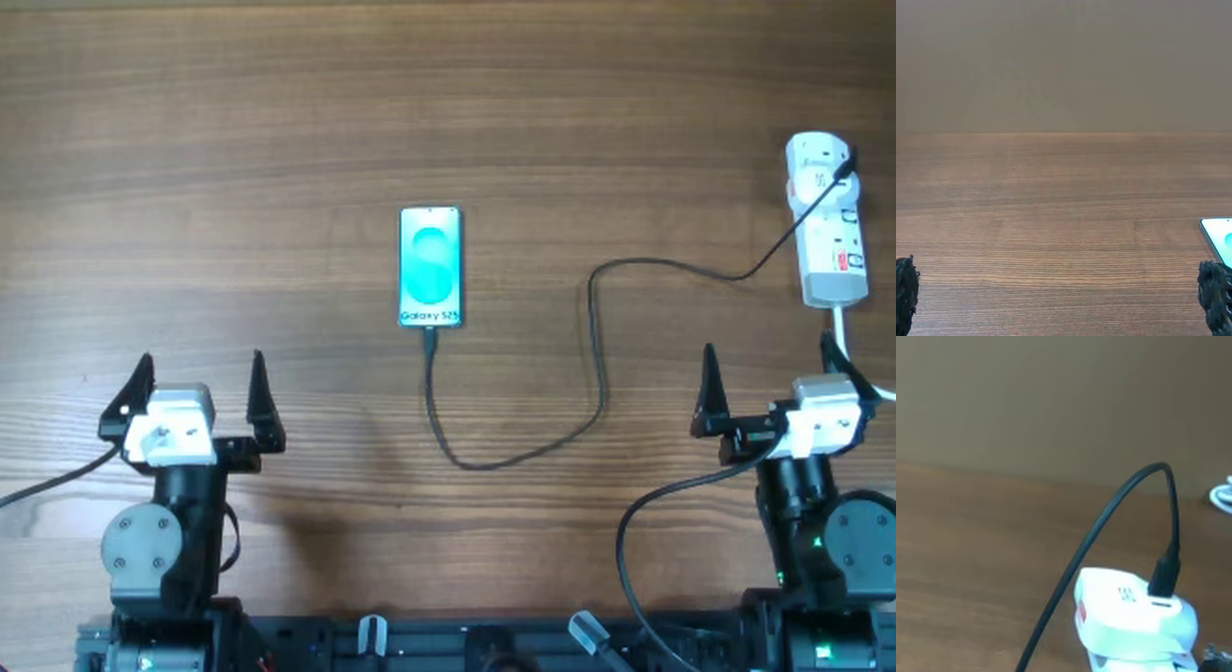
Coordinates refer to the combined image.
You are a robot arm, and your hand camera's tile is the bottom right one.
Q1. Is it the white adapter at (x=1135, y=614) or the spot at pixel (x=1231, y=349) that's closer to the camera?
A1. white adapter at (x=1135, y=614)

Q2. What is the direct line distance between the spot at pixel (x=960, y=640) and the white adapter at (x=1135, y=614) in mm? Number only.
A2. 115

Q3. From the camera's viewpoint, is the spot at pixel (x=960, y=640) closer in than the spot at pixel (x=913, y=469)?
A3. Yes.

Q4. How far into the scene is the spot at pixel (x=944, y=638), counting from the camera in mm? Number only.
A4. 375

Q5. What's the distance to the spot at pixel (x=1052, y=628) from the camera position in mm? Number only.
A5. 417

